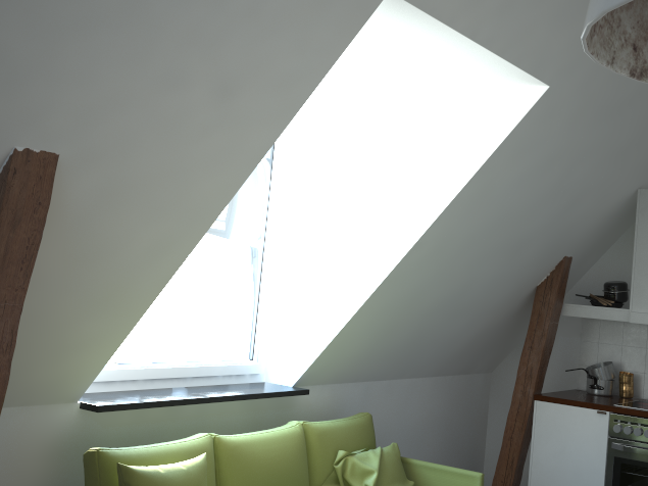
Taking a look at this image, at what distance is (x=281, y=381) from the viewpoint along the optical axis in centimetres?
513

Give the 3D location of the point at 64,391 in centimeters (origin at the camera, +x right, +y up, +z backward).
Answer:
(-106, -61, -383)

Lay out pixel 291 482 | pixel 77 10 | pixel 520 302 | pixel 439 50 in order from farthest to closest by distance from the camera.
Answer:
pixel 520 302
pixel 291 482
pixel 439 50
pixel 77 10

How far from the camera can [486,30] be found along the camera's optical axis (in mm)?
3653

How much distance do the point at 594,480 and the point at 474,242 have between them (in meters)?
1.87

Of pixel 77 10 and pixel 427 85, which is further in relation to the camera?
pixel 427 85

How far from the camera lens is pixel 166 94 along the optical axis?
292cm

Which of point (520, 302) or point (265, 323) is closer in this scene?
point (265, 323)

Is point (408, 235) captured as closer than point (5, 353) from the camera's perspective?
No

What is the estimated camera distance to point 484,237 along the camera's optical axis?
5.12 m

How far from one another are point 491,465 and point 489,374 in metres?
0.70

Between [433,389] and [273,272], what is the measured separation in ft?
5.77

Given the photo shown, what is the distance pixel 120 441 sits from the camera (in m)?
4.14

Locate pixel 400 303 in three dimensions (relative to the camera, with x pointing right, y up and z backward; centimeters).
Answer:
(43, -34, -511)

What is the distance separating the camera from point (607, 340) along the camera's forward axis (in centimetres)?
649

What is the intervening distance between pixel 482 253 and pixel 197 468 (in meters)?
2.25

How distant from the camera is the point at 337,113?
199 inches

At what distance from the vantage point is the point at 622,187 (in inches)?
229

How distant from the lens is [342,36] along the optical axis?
10.5 ft

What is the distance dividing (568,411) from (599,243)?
4.13 ft

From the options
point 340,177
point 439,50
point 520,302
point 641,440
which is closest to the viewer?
point 439,50

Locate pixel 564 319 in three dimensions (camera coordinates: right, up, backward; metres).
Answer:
(1.81, -0.57, -6.71)

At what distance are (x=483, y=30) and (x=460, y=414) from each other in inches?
147
